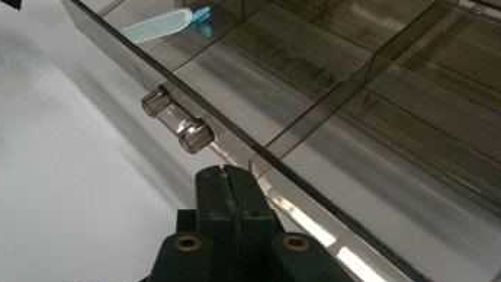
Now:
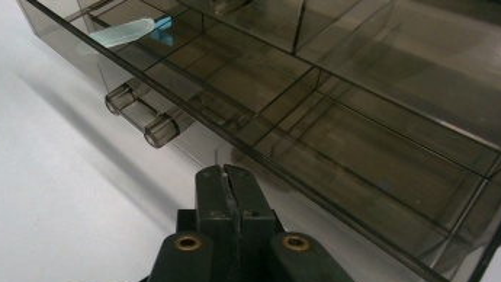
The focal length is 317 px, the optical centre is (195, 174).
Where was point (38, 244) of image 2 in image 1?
[129, 178]
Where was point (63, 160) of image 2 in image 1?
hidden
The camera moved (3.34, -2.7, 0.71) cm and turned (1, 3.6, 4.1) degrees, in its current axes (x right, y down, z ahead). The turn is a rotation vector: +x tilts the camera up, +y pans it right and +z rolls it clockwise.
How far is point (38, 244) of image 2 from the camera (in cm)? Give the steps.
In image 1: (129, 178)
Lens distortion: small
Corrected for the turn = (129, 178) rotated by (-1, -3.6, -4.1) degrees = (109, 189)
Shift in x = 109 - 38 = 71 px
Pixels from centre = 109 - 195 = -86 px
Depth = (focal length * move right - pixels from centre * move ahead) / shift = (317 * 3.34 - (-86) * 0.71) / 71 = (1058.78 - (-61.06)) / 71 = 1119.84 / 71 = 15.8 cm
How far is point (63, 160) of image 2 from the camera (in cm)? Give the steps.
In image 1: hidden, so can't triangulate
Depth: about 18.3 cm
